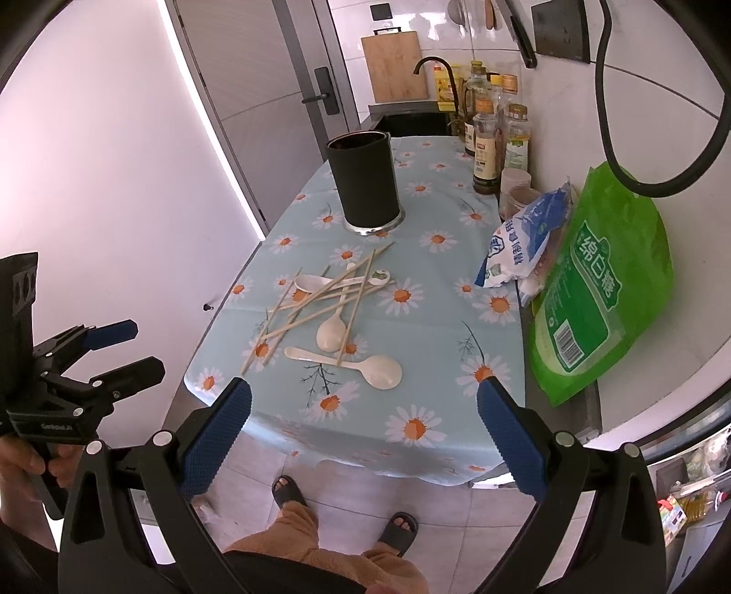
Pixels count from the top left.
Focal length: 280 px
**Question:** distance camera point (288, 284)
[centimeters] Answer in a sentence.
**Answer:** The estimated depth of point (288, 284) from the camera is 45.0 centimeters.

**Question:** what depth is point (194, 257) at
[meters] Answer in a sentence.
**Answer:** Point (194, 257) appears at a camera distance of 1.488 meters.

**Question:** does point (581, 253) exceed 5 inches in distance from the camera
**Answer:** yep

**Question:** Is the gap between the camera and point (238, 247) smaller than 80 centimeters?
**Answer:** nope

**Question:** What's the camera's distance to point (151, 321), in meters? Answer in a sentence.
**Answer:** In this image, the depth of point (151, 321) is roughly 1.224 meters.

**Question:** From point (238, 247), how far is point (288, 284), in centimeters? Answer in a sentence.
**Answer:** Point (288, 284) lies at a distance from point (238, 247) of about 164.5 centimeters.

